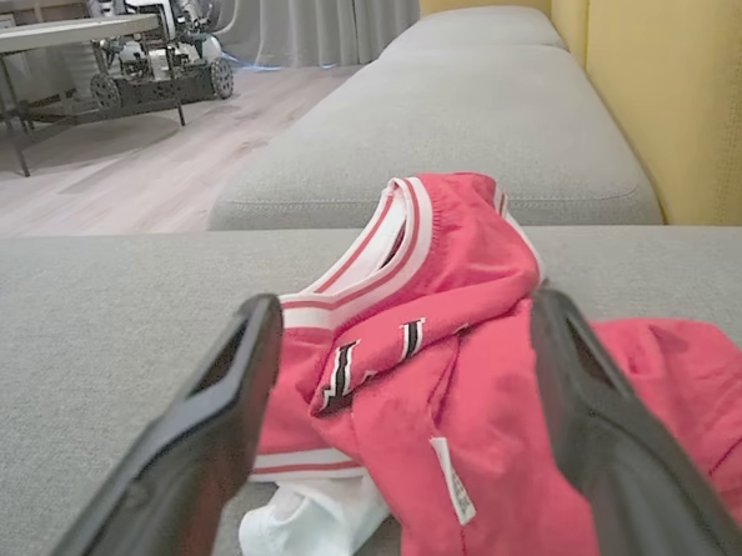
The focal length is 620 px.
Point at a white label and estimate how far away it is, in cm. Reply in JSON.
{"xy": [441, 446], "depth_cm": 20.8}
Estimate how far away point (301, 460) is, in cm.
26.0
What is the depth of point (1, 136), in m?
2.73
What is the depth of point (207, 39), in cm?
322.1
